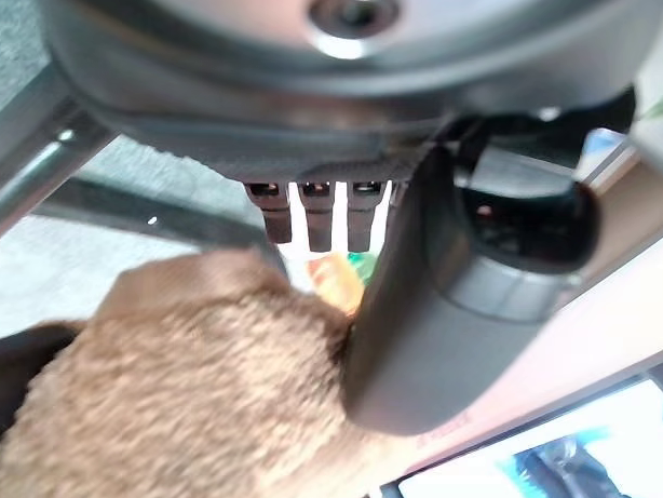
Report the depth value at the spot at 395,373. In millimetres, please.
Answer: 79 mm
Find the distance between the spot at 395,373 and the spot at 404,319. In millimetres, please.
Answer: 19 mm
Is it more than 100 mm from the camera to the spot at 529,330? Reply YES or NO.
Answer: NO
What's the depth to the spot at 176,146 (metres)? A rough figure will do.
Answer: 0.07 m
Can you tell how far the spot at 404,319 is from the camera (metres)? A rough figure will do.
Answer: 0.07 m
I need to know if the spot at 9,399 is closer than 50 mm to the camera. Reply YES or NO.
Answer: NO
